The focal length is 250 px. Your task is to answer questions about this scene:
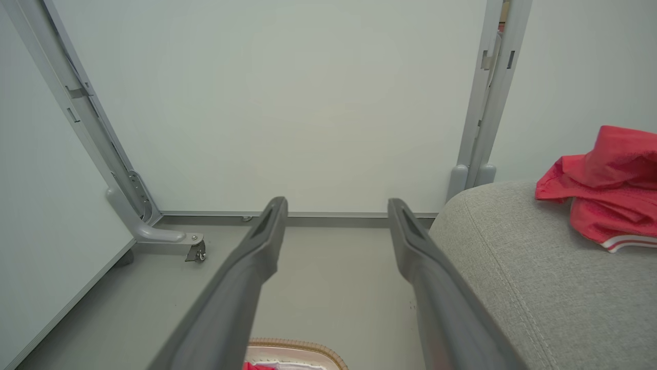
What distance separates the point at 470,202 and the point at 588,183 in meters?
0.135

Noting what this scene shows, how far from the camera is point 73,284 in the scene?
0.545m

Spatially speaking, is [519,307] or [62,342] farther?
[62,342]

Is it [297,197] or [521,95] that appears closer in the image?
[521,95]

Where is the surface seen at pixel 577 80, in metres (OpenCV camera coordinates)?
(0.507, -0.209, 0.486)

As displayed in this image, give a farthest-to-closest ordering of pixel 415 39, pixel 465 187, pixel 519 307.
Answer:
1. pixel 465 187
2. pixel 415 39
3. pixel 519 307

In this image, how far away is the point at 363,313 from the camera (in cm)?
54.9

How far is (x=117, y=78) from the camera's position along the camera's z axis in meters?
0.594

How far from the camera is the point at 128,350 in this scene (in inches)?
20.52

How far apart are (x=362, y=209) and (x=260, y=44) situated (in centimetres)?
48.3

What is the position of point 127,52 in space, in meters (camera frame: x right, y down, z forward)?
(-0.462, -0.301, 0.558)

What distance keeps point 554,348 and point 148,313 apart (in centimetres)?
75.8

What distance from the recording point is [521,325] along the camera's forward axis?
0.710 feet

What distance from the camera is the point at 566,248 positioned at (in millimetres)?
246

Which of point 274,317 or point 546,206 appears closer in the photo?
point 546,206

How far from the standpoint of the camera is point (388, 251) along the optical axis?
694 millimetres

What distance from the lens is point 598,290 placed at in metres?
0.205

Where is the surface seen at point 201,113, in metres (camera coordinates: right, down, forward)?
(-0.316, -0.173, 0.622)

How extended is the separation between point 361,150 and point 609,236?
1.522 ft

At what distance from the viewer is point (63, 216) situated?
1.739 feet

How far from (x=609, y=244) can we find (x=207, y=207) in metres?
0.856

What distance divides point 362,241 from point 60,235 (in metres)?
0.719

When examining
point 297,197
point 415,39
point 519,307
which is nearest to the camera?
point 519,307
